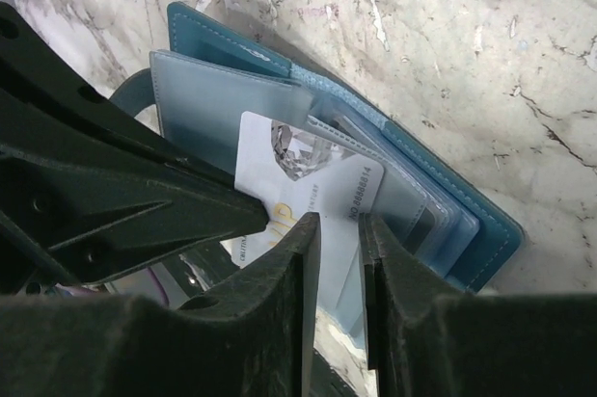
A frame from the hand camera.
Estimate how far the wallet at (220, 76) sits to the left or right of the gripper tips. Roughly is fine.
5 cm to the left, more or less.
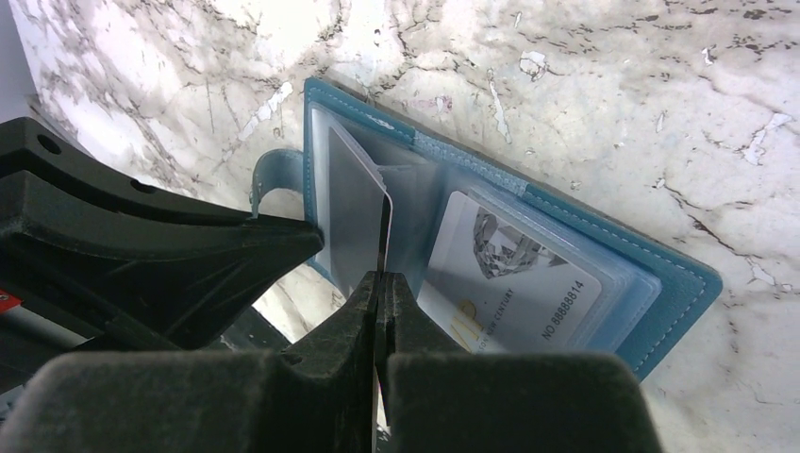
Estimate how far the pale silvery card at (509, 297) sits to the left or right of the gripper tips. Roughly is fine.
4 cm to the right, more or less.
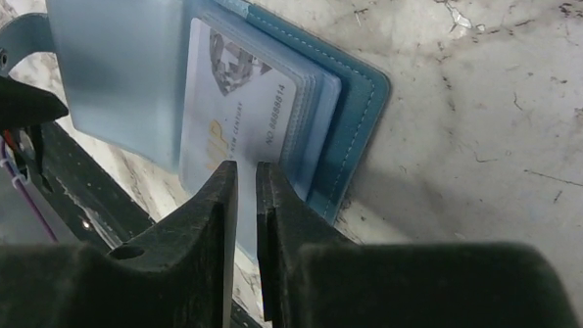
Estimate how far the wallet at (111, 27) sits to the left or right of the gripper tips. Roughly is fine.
6 cm to the left, more or less.
